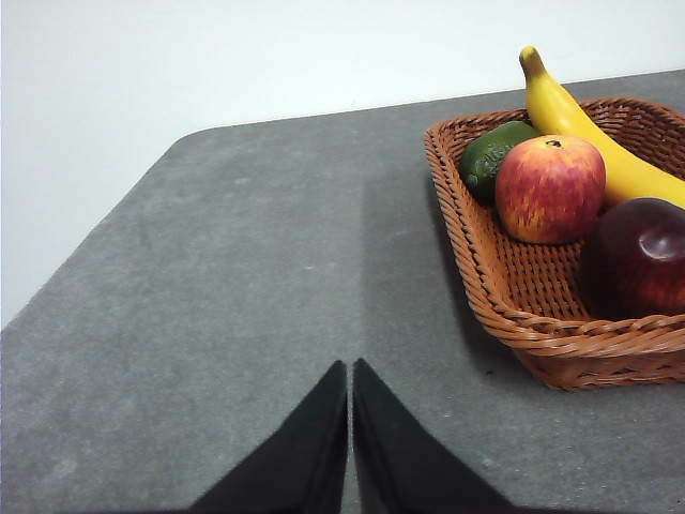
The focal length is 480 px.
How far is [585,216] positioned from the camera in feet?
1.04

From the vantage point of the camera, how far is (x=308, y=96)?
0.70 metres

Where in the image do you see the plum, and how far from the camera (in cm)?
[642,258], 23.0 cm

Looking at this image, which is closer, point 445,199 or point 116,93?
point 445,199

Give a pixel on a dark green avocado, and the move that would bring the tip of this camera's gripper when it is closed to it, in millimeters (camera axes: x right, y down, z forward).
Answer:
(495,160), offset (109, -104, 247)

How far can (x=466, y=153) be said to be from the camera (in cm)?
39.5

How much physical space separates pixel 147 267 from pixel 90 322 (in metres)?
0.07

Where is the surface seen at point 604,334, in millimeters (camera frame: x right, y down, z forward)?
(104, 32, 200)

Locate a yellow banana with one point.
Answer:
(599, 140)

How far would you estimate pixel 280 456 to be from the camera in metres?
0.08

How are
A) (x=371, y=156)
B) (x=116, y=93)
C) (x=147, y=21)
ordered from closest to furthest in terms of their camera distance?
(x=371, y=156) < (x=147, y=21) < (x=116, y=93)

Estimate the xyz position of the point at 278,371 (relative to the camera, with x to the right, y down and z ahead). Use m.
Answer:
(-0.043, 0.067, 0.288)

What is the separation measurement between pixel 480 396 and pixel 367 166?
33.1 centimetres

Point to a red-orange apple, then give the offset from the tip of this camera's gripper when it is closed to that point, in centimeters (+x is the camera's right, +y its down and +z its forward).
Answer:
(548, 187), offset (12.4, -7.4, 18.5)

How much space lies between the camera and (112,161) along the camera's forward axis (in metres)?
0.76

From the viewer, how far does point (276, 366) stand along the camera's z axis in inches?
11.47

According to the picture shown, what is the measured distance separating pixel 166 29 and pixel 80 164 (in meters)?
0.26

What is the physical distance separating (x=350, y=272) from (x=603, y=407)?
18.6 cm

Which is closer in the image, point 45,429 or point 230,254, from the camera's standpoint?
point 45,429

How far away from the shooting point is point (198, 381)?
0.29m

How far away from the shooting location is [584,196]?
1.011 ft
